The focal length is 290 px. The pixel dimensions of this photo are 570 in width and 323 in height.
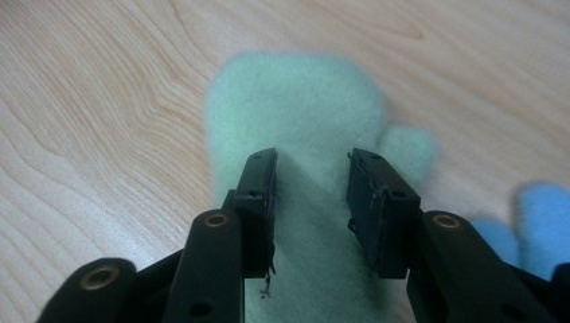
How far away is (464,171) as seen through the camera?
118 millimetres

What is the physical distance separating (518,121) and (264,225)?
0.120 meters

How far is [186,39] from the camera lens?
0.491ft

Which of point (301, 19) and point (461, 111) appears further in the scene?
point (301, 19)

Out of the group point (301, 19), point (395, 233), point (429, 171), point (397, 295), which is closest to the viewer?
point (395, 233)

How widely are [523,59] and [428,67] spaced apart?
0.042 meters

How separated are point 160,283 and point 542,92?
0.531 ft

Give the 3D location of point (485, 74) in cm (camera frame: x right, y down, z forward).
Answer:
(9.1, -3.9, 13.0)

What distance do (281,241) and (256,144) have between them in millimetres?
36

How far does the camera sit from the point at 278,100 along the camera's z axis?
0.104 metres

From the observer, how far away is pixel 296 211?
9.8 cm

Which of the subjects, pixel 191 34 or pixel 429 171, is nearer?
pixel 429 171

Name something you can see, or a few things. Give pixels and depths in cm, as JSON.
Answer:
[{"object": "blue mitten", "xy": [537, 216], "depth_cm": 10.5}, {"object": "pale green fuzzy mitten", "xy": [296, 101], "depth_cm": 10.2}]

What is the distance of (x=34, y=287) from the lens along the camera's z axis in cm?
11.7

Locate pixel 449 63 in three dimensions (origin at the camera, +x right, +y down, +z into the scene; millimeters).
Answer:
(76, -45, 134)

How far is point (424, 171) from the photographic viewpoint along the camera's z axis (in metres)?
0.115

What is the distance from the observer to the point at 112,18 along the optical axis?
158 mm

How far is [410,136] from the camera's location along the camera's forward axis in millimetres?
115
